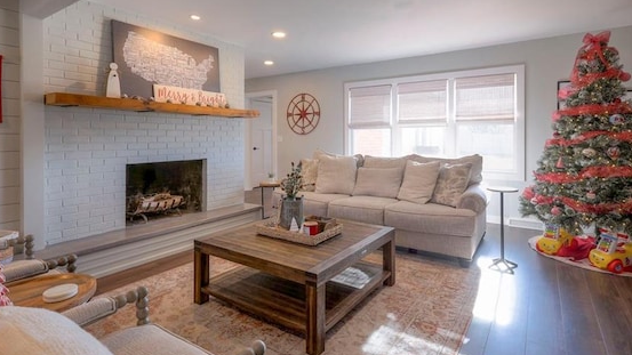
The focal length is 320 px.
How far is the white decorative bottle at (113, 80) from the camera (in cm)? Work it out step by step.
Opposite edges: (113, 62), (113, 98)
Physical size ≈ 32.9 cm
Apparent size = 98 − 62 = 36 px
Distance = focal length × physical size ÷ apparent size = 320 × 32.9 ÷ 36 = 292.4 cm
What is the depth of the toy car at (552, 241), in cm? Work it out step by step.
Opposite edges: (536, 240), (573, 239)
Physical size ≈ 36.6 cm
Apparent size = √((573 − 536)² + (240 − 239)²) = 37 px
Distance = focal length × physical size ÷ apparent size = 320 × 36.6 ÷ 37 = 316.5 cm
